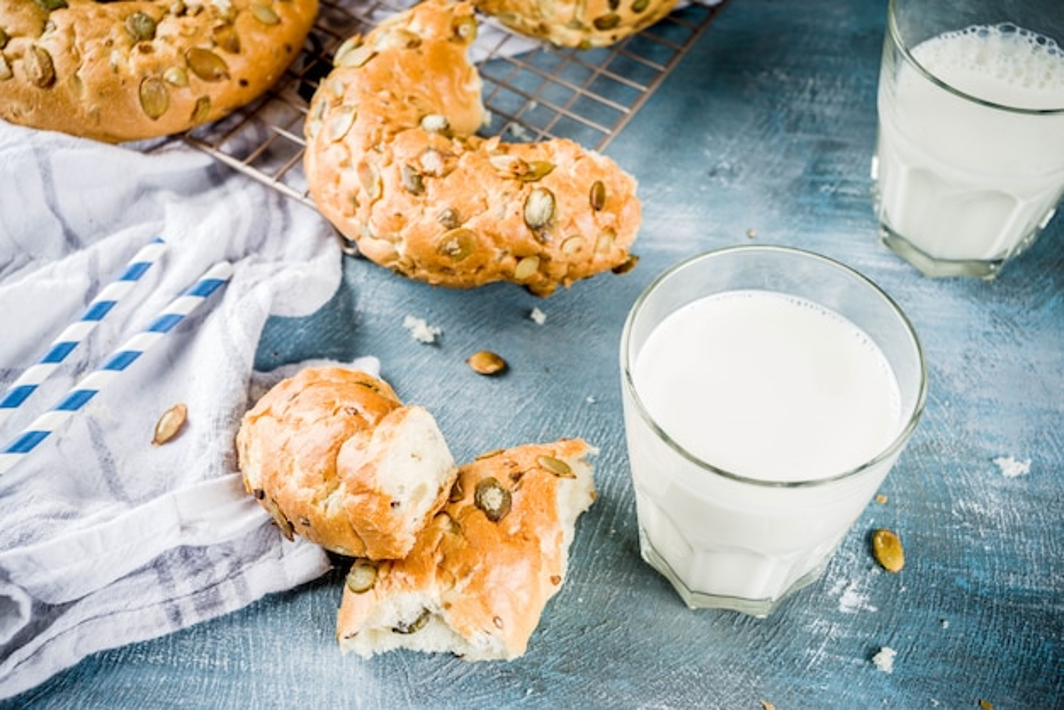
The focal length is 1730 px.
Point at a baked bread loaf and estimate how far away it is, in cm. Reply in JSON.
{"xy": [476, 559], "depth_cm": 49.4}
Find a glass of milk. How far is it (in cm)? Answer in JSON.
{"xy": [760, 416], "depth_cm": 47.7}
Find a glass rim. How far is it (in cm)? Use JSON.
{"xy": [726, 473], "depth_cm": 44.7}
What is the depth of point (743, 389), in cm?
48.2
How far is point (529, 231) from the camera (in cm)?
54.2
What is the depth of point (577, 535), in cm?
53.6
